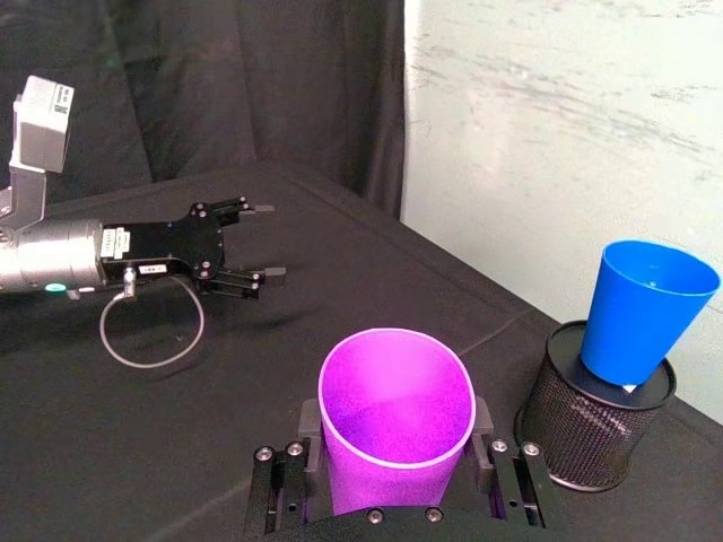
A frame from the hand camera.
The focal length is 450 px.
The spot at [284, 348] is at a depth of 44.9 centimeters.
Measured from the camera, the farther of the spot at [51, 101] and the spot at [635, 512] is the spot at [635, 512].
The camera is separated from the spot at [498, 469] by 13.4 centimeters.
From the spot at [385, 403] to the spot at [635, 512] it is 26.7 centimeters.
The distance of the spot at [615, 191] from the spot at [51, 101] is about 69.3 centimeters.
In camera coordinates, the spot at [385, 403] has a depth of 17.6 centimeters.
